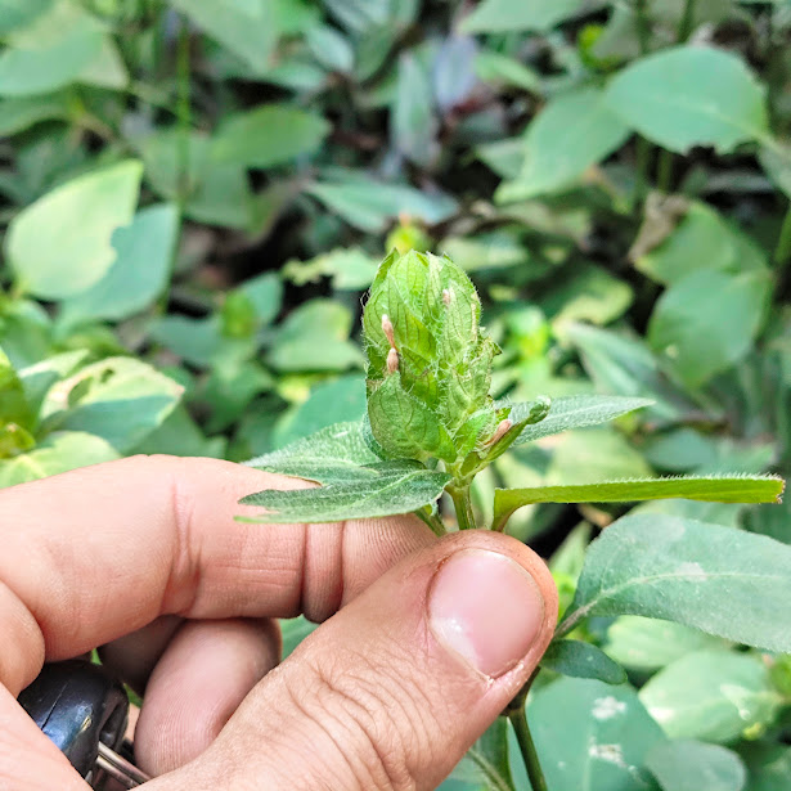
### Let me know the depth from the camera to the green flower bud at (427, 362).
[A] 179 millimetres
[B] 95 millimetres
A

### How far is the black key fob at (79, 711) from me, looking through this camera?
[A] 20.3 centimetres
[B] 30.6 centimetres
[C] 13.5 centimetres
A

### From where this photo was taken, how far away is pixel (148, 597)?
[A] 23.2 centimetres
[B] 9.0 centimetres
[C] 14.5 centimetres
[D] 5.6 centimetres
A

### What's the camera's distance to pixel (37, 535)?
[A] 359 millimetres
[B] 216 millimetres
B

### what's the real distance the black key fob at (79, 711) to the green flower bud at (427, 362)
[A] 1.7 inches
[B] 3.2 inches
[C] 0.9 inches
B

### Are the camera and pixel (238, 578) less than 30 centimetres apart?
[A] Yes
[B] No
A

